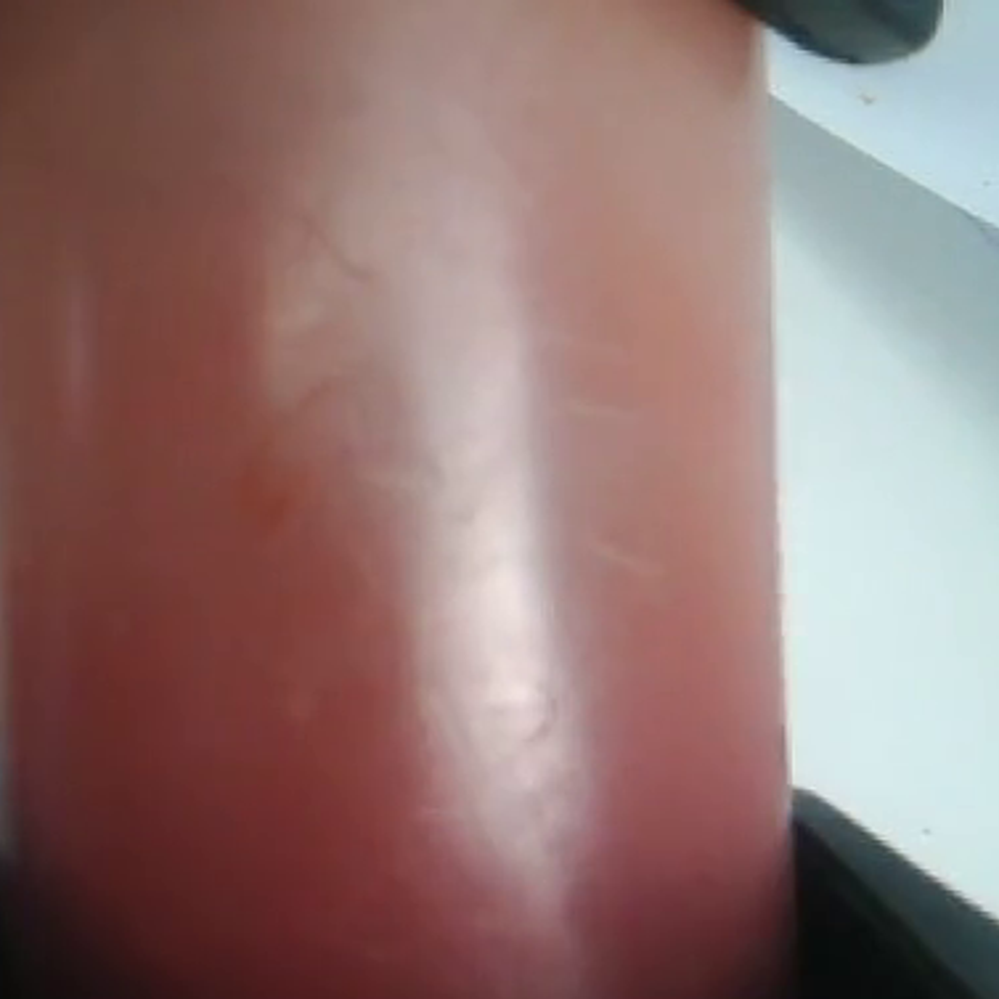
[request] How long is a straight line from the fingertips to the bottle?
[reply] approx. 58 mm
